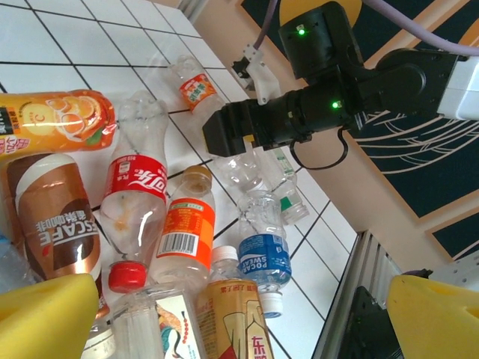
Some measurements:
> Looking from the bottom of the picture upward, is the brown cap at pixel 193,170 seen later than the blue-labelled bottle at pixel 263,254? Format: JSON
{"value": "yes"}
> Counting the orange label at pixel 187,237 and the blue-labelled bottle at pixel 263,254, how many lie further right in the image than the blue-labelled bottle at pixel 263,254: none or one? Format: JSON
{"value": "none"}
> Would a right-to-left scan of this photo reach the blue-labelled bottle at pixel 263,254 before the orange label at pixel 187,237? Format: JSON
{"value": "yes"}
> Without any mirroring error, which side of the gripper does the brown cap at pixel 193,170 show up on in the camera image, right or left? Format: JSON
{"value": "left"}
